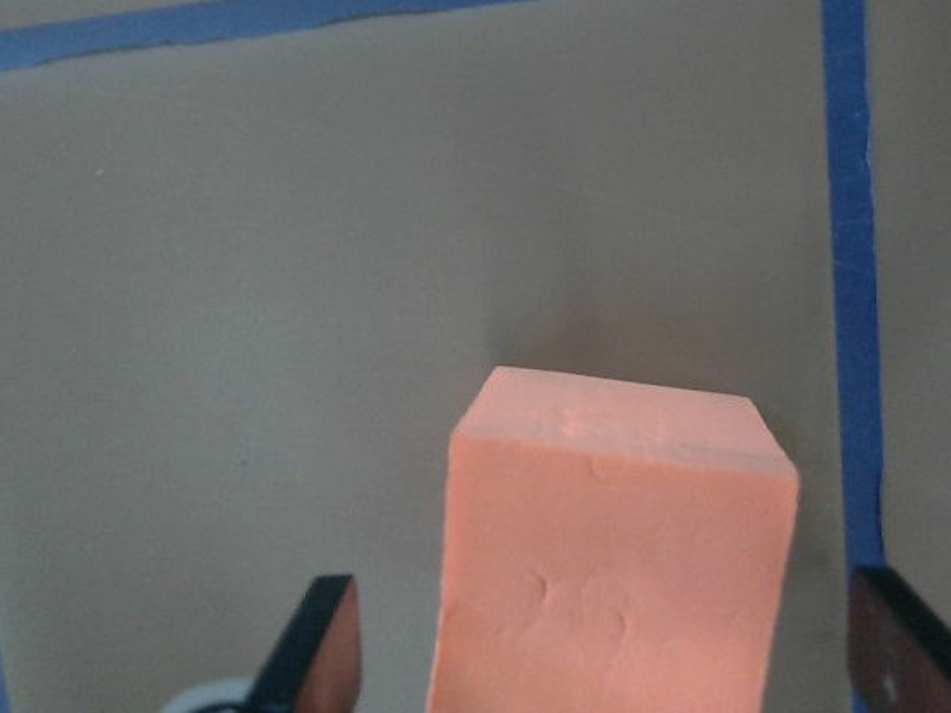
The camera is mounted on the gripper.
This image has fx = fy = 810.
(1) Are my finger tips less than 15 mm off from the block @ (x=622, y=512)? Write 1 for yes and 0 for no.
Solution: 0
